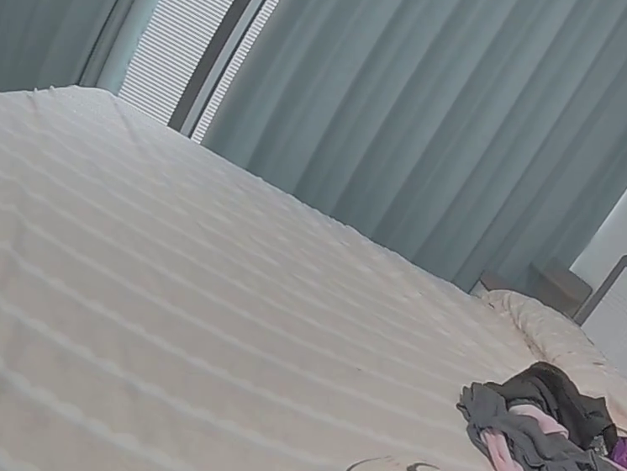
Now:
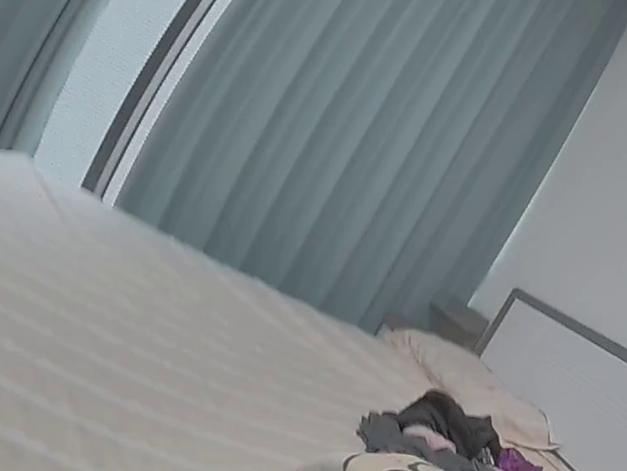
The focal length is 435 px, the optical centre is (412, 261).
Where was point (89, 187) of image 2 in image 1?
[174, 126]
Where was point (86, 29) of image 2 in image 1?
out of view
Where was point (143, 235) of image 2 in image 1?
[229, 174]
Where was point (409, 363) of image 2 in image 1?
[509, 329]
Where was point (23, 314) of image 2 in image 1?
[81, 249]
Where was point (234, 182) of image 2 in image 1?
[327, 126]
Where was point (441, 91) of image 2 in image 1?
[553, 34]
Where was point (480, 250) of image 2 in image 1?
[586, 212]
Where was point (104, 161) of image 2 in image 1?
[190, 101]
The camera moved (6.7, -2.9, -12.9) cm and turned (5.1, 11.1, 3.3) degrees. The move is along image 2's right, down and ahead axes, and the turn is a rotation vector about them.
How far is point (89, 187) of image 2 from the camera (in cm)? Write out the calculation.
Same point in image 1: (174, 126)
Lens distortion: too large to triangulate
Depth ≈ 154.1 cm
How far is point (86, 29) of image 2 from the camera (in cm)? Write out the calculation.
Same point in image 1: out of view, so can't triangulate
Depth ≈ 131.5 cm
